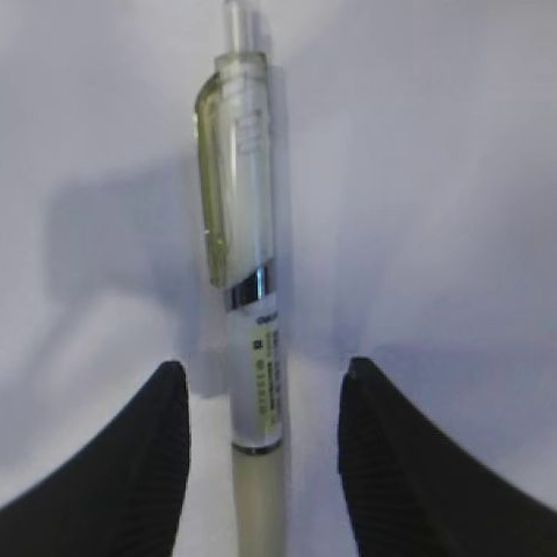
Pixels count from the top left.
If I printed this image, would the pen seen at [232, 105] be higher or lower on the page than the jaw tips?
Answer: In the image, the pen seen at [232, 105] appears higher than the jaw tips.
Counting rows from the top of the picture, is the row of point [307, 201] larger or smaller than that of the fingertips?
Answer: The row number is smaller for point [307, 201].
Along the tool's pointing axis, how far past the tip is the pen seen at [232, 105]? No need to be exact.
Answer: 1 inch.
